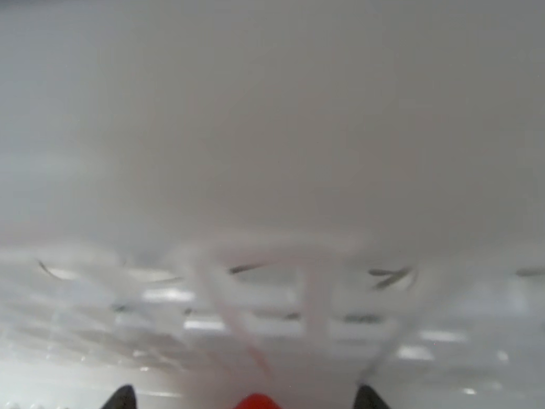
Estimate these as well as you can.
For the surface at (28, 404) and the surface at (108, 135), whose distance to the camera is larger?
The surface at (108, 135)
What's the 3D distance the surface at (60, 215) to the surface at (108, 135)?
Approx. 1.4 inches
Under 9 inches from the camera, the surface at (254, 397)? Return a boolean.
True
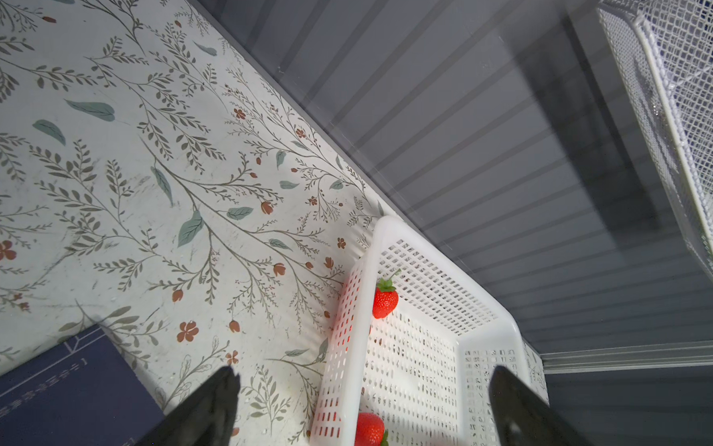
For the surface at (407, 72) and the surface at (194, 263), whose distance to the camera is larger?
The surface at (407, 72)
What's the 3D distance the surface at (482, 304) to the surface at (407, 72)?
Approx. 13.7 inches
Under 10 inches from the camera, the surface at (482, 304)? Return a boolean.
False
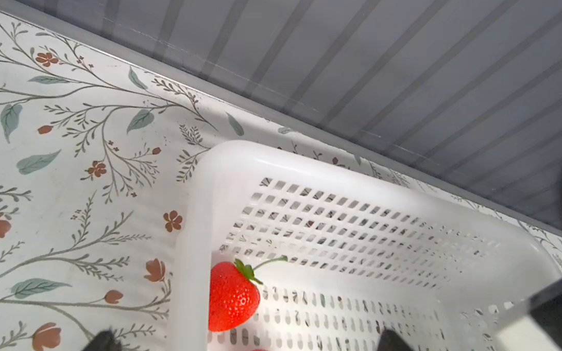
For the surface at (465, 172) and the surface at (268, 199), whose distance to the camera is larger?
The surface at (465, 172)
What's the 3D distance the surface at (507, 42) to the surface at (183, 151)?
Approx. 13.8 inches
Under 30 inches from the camera, the surface at (418, 344)? Return a boolean.
True
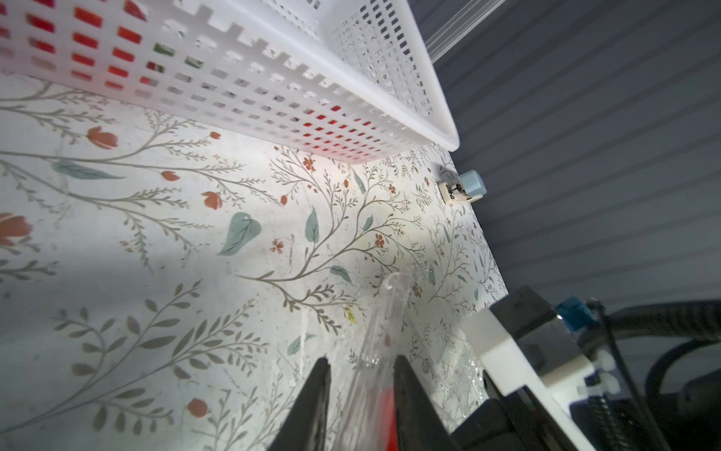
For the surface at (102, 414) and the surface at (466, 303), whose distance to the camera is larger?
The surface at (466, 303)
What's the 3D distance the surface at (528, 298) to the surface at (140, 359)?
Approx. 7.2 inches
Under 14 inches from the camera, the surface at (570, 272)? Return a boolean.
False
